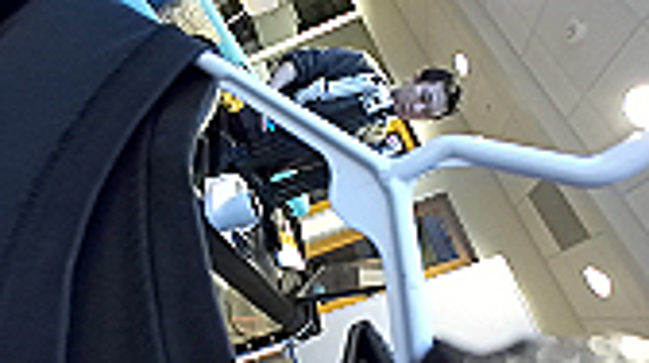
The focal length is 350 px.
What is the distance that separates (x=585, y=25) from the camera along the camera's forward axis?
6.834ft

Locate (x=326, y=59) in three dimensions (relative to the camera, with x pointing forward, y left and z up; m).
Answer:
(1.326, -0.025, 0.504)

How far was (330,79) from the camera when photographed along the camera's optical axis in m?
1.316

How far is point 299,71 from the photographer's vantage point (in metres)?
1.305

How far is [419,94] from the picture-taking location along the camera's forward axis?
4.671 ft

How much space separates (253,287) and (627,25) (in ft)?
7.539

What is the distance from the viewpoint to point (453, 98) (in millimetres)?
1441

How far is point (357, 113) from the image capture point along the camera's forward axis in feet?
3.976

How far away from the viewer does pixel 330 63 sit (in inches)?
52.13

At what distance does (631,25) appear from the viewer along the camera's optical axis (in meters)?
1.792

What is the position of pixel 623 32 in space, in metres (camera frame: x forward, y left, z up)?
(1.846, -1.633, 0.852)
